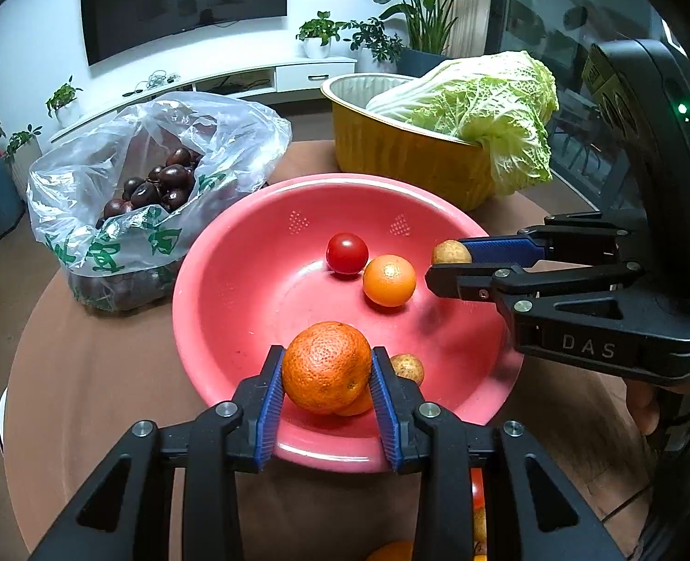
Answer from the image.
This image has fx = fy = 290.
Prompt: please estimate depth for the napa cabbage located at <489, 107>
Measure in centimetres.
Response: Looks like 16.3 cm.

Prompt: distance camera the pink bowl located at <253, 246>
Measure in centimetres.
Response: Approximately 18.6 cm.

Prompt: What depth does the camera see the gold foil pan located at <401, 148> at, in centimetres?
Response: About 22.9 cm from the camera.

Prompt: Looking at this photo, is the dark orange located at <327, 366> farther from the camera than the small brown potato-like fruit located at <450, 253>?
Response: No.

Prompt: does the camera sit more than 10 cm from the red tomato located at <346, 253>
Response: Yes.

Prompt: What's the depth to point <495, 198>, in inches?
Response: I'd estimate 12.9 in.

